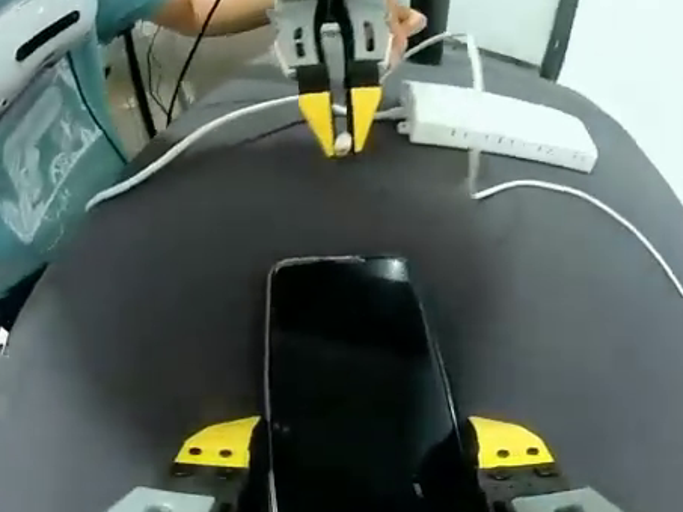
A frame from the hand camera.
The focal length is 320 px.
In this photo, of the surface at (255, 83) and the surface at (632, 330), the one closer to the camera is the surface at (632, 330).
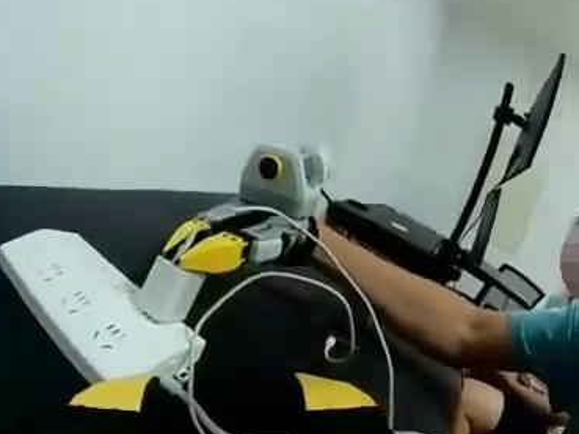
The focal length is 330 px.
In this photo, of the surface at (167, 300) and the surface at (402, 132), the one closer to the camera is the surface at (167, 300).
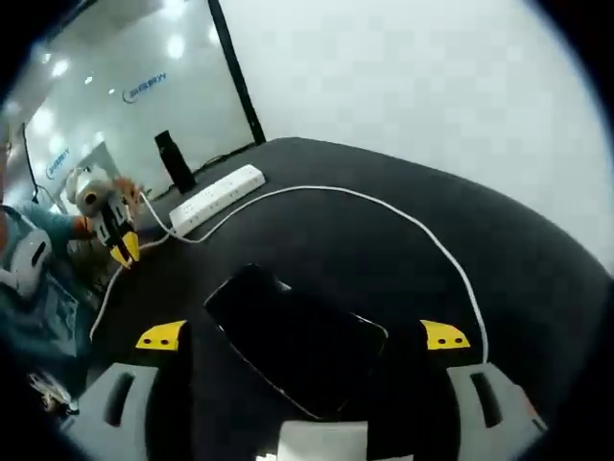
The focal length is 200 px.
In this photo, of the surface at (201, 327) and the surface at (177, 286), the one closer to the camera is the surface at (201, 327).
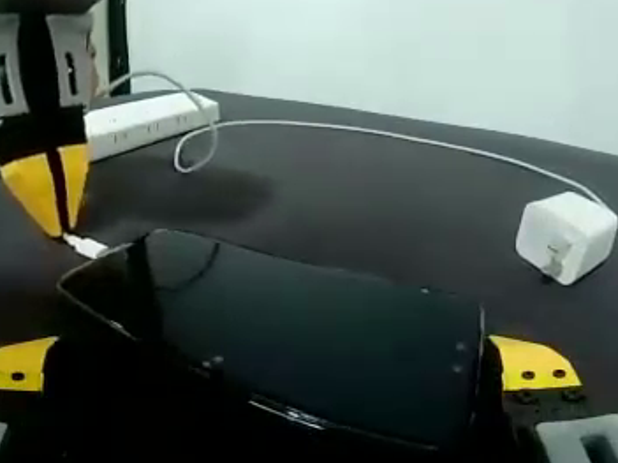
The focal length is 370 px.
In this photo, of the surface at (259, 307) and the surface at (312, 2), the one closer to the camera is the surface at (259, 307).
